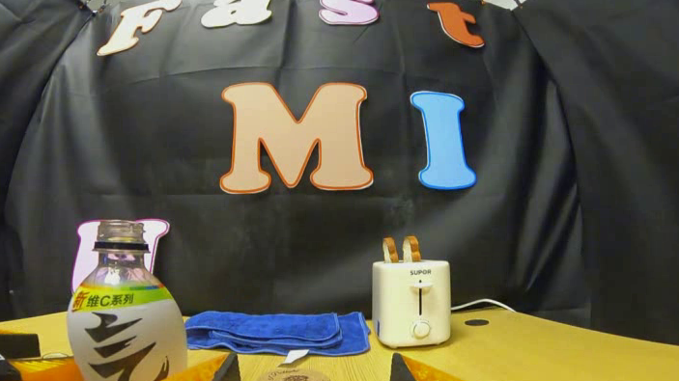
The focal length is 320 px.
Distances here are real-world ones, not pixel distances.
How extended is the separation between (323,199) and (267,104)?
1.053 feet

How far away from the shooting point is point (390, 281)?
47.3cm

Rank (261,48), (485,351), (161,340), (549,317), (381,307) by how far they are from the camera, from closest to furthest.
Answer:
(161,340) < (485,351) < (381,307) < (549,317) < (261,48)

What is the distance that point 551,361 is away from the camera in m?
0.299

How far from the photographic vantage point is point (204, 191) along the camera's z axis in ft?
2.340

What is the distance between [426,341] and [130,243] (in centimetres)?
46.3

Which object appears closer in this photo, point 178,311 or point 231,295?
point 178,311

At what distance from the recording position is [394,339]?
443 millimetres

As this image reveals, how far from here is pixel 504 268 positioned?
707mm

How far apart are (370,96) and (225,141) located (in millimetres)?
406

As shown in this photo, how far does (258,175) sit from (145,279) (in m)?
0.590

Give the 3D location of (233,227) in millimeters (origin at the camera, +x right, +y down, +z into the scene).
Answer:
(-254, 96, 700)

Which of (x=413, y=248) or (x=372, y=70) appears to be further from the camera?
(x=372, y=70)

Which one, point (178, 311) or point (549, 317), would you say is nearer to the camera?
point (178, 311)

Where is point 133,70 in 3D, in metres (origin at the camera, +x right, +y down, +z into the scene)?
(-0.611, -0.441, 0.719)

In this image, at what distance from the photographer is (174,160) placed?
0.720 metres

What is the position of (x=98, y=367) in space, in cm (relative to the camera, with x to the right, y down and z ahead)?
(-12.0, 9.5, 9.1)

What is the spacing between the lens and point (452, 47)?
894mm

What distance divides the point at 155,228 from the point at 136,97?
1.434 feet

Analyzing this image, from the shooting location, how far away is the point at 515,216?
0.739m

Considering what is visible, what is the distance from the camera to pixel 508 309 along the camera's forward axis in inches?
26.06

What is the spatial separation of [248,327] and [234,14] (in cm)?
107.4

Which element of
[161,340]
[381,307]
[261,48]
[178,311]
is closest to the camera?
[161,340]
